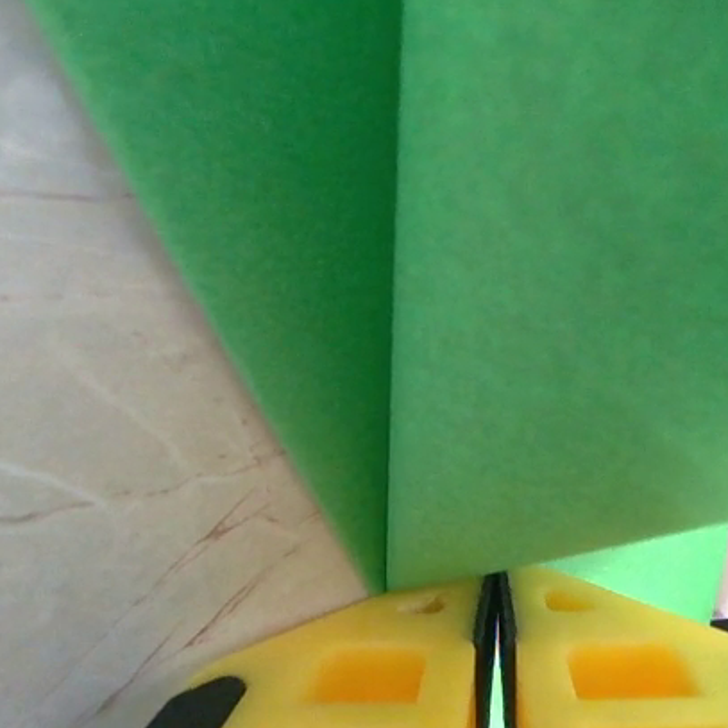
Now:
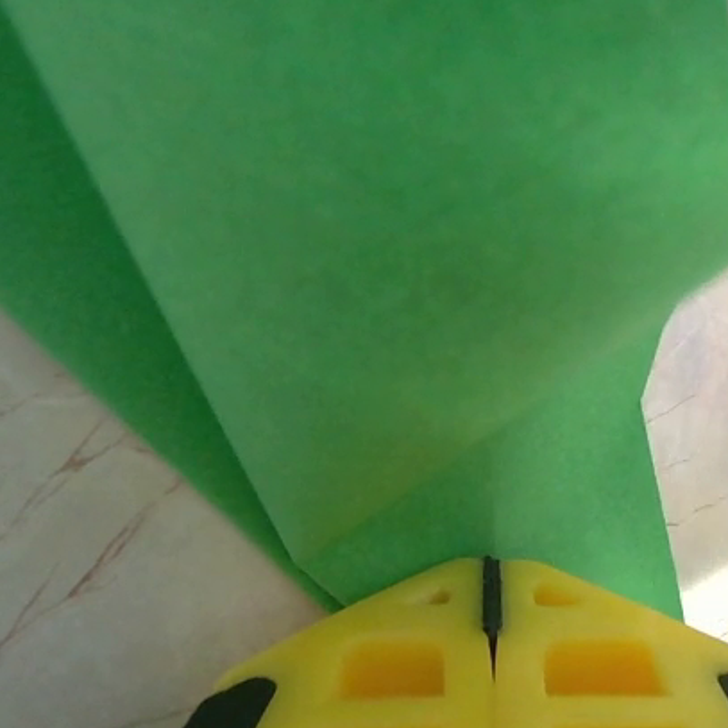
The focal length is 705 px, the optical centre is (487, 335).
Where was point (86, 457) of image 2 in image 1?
[228, 527]
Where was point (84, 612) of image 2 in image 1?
[194, 660]
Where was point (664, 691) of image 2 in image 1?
on the gripper
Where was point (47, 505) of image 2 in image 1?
[186, 569]
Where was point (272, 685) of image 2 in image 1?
on the gripper
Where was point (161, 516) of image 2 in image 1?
[276, 576]
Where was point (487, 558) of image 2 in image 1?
on the gripper
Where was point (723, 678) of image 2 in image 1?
on the gripper
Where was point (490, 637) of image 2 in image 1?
on the gripper
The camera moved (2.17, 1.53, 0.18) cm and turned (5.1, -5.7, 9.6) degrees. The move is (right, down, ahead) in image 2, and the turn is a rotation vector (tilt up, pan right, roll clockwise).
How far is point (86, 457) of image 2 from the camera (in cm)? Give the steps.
In image 1: (228, 527)
Lens distortion: small
Without the rotation = (228, 527) rotated by (-5.1, 5.7, -9.6) degrees = (339, 625)
Parallax in x = 339 − 86 = 253 px
Pixels from centre = 339 − 487 = -148 px
Depth = (focal length × move right − pixels from centre × move ahead) ÷ parallax = (705 × 2.17 − (-148) × 0.18) ÷ 253 = (1529.85 − (-26.64)) ÷ 253 = 1556.49 ÷ 253 = 6.2 cm
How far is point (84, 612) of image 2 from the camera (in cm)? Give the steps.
In image 1: (194, 660)
Lens distortion: small
Without the rotation = (194, 660) rotated by (-5.1, 5.7, -9.6) degrees = (324, 767)
Parallax in x = 324 − 84 = 240 px
Pixels from centre = 324 − 487 = -163 px
Depth = (focal length × move right − pixels from centre × move ahead) ÷ parallax = (705 × 2.17 − (-163) × 0.18) ÷ 240 = (1529.85 − (-29.34)) ÷ 240 = 1559.19 ÷ 240 = 6.5 cm
